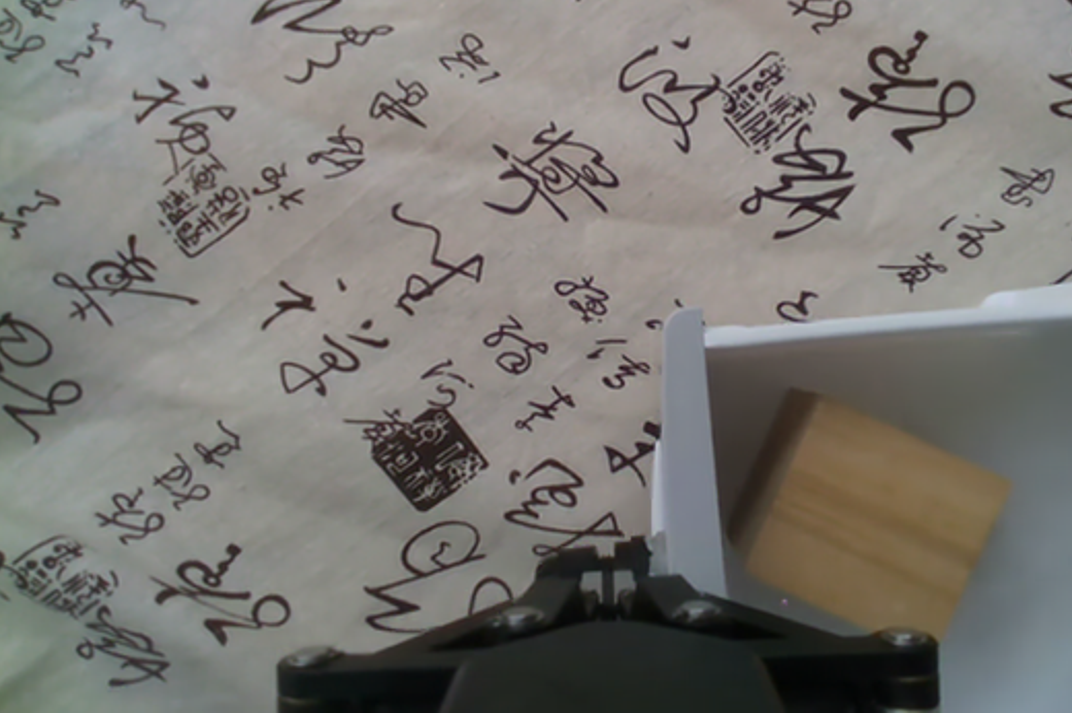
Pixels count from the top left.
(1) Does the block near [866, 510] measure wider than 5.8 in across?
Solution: No
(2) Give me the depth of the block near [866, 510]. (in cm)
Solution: About 27.0 cm
